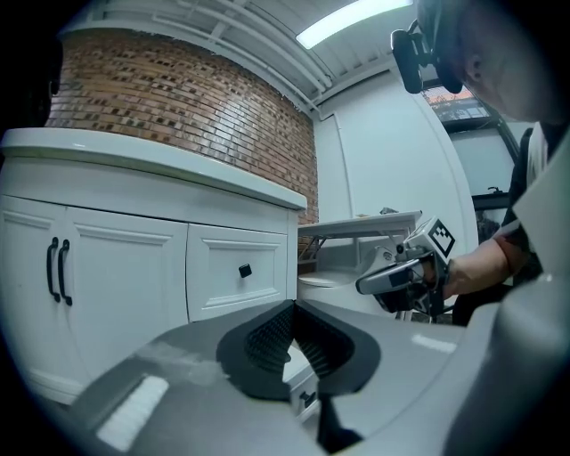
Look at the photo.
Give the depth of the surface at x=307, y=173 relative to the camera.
1333 mm
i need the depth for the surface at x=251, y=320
73 mm
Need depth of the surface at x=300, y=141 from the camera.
1317 mm
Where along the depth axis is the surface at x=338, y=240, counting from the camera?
1168 mm
